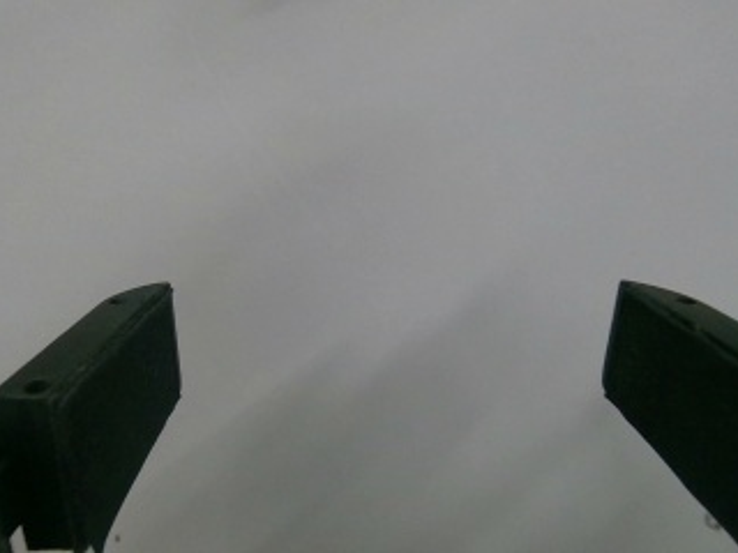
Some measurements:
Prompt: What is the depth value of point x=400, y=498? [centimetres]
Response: Close to 12 cm.

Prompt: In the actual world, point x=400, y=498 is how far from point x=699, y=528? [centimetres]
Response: Best guess: 7 cm.

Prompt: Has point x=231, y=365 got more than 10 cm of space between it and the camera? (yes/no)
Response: yes

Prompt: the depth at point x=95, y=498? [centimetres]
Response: About 7 cm from the camera.

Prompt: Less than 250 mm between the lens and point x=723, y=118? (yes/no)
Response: yes

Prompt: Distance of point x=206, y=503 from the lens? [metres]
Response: Roughly 0.12 m from the viewpoint.

